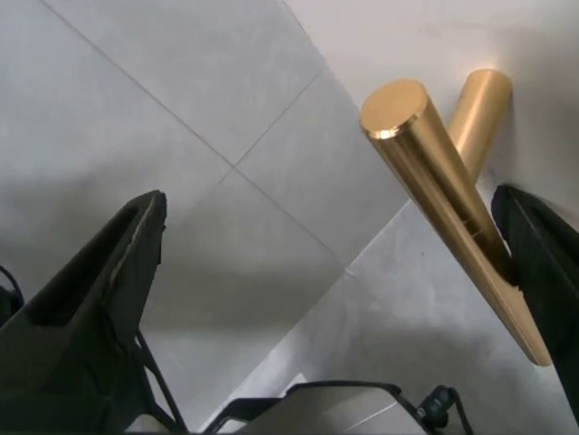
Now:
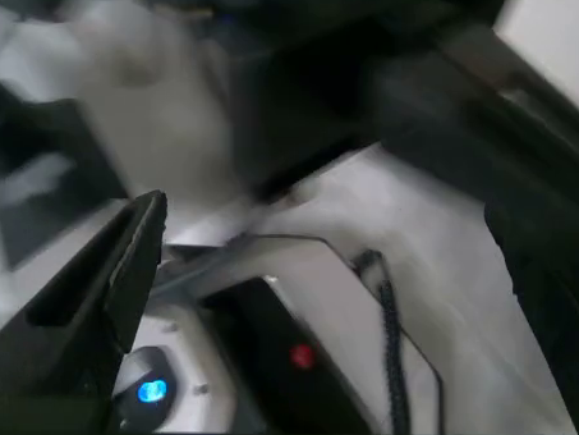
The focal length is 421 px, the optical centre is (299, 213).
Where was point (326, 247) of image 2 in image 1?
[387, 394]
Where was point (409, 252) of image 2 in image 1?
[498, 384]
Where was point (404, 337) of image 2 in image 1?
out of view
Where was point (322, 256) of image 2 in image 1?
[386, 405]
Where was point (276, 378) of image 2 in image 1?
out of view
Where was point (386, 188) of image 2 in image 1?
[461, 299]
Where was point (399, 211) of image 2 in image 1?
[480, 328]
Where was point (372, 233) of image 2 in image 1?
[451, 358]
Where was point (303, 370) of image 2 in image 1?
out of view
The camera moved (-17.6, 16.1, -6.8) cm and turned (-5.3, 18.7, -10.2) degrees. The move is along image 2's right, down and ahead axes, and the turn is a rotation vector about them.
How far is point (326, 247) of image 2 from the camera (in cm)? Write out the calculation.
In image 1: (387, 394)
Lens distortion: small
Without the rotation = (387, 394) rotated by (5.3, -18.7, 10.2) degrees = (219, 349)
Shift in x = 219 - 326 = -107 px
Pixels from centre = 219 - 299 = -80 px
Depth = (focal length * move right - pixels from centre * move ahead) / shift = (421 * (-17.6) - (-80) * (-6.8)) / (-107) = (-7409.6 - 544) / (-107) = -7953.6 / (-107) = 74.3 cm
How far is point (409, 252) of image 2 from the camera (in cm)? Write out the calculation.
In image 1: (498, 384)
Lens distortion: small
Without the rotation = (498, 384) rotated by (5.3, -18.7, 10.2) degrees = (319, 346)
Shift in y = 346 - 252 = 94 px
Pixels from centre = 346 - 213 = 133 px
Depth = (focal length * move down - pixels from centre * move ahead) / shift = (421 * 16.1 - 133 * (-6.8)) / 94 = (6778.1 - (-904.4)) / 94 = 7682.5 / 94 = 81.7 cm
